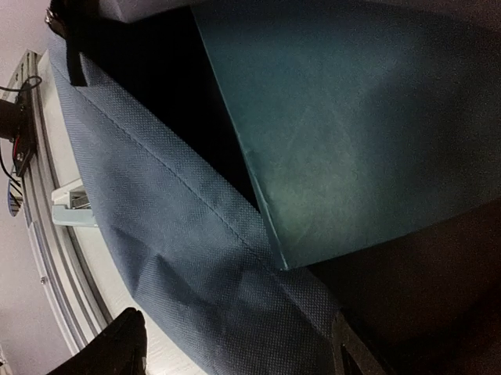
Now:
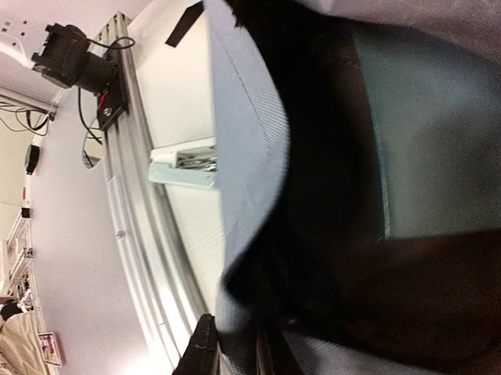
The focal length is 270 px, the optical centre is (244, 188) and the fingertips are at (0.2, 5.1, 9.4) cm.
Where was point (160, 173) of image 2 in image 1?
[59, 215]
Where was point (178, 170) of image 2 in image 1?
[72, 210]
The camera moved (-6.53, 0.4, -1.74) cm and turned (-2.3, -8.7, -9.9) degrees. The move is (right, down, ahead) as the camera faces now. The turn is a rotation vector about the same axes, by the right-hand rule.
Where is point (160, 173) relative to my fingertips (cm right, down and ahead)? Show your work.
Match in image 1: (59, 215)
Lens distortion: too large to triangulate
Depth ≈ 27.8 cm
Right of the camera ≈ -9.0 cm
Down from the camera ≈ -1.6 cm
Offset = (right, down, depth) − fingertips = (-9.0, -1.6, 27.8) − (0.2, 5.1, 9.4) = (-9.2, -6.7, 18.4) cm
Between the fingers? no
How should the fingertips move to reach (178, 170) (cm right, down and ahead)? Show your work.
Match in image 1: (72, 210)
Lens distortion: too large to triangulate
Depth ≈ 26.2 cm
Right of the camera = (x − centre x) × depth ÷ focal length = (178 − 244) × 26.2 ÷ 270 = -6.4 cm
Down from the camera = (y − centre y) × depth ÷ focal length = (170 − 188) × 26.2 ÷ 270 = -1.7 cm
Offset = (right, down, depth) − fingertips = (-6.4, -1.7, 26.2) − (0.2, 5.1, 9.4) = (-6.6, -6.8, 16.8) cm
Between the fingers? no
